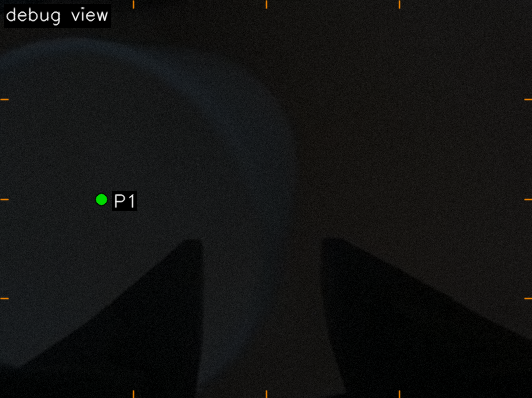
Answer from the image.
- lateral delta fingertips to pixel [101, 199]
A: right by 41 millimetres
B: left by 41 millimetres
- B
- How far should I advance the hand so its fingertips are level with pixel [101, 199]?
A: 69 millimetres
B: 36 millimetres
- B
